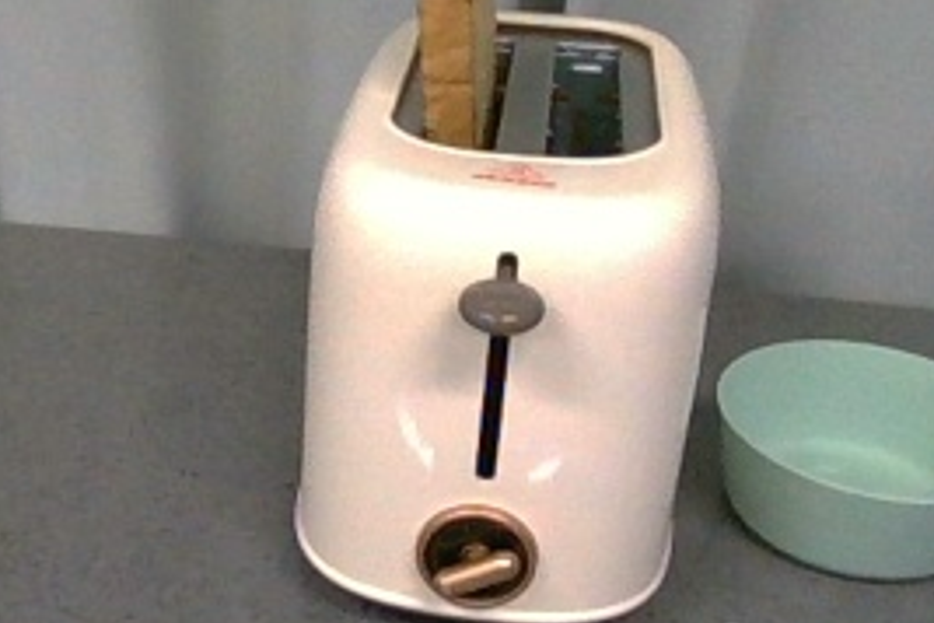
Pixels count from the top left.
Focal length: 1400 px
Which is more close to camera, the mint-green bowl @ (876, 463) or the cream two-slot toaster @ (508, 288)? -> cream two-slot toaster
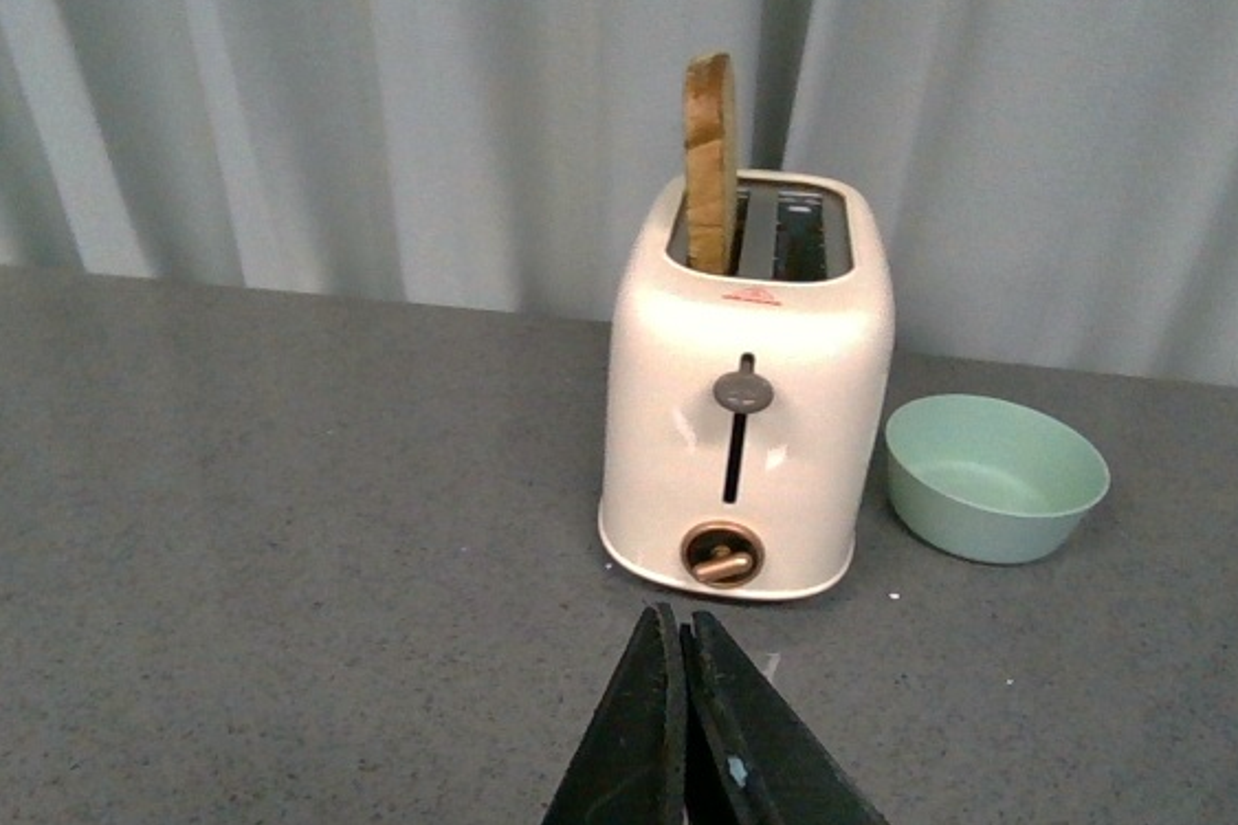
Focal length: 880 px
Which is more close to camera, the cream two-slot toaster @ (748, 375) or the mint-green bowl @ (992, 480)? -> cream two-slot toaster
